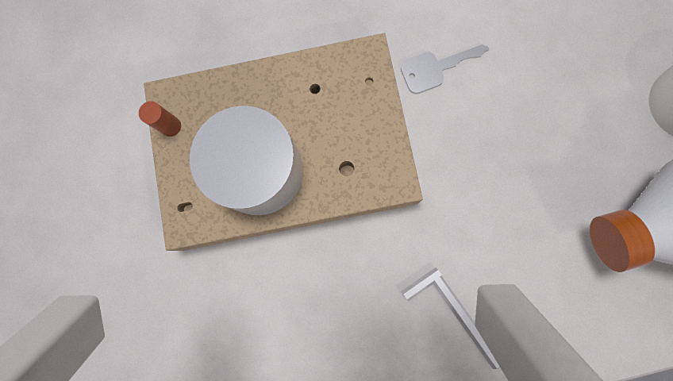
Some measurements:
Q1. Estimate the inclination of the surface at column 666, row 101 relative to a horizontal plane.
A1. about 88 degrees

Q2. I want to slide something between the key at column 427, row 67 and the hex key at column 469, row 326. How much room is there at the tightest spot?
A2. about 0.109 m

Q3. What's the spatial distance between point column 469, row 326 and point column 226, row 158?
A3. about 0.164 m

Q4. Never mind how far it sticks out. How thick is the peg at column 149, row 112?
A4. about 0.013 m

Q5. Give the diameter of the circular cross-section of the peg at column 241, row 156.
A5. about 0.051 m

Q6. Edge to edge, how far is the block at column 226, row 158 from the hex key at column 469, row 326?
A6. about 0.039 m

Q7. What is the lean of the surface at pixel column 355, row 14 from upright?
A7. about 90 degrees

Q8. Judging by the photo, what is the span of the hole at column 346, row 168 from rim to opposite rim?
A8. about 0.009 m

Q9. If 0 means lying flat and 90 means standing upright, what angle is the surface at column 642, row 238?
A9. about 0 degrees

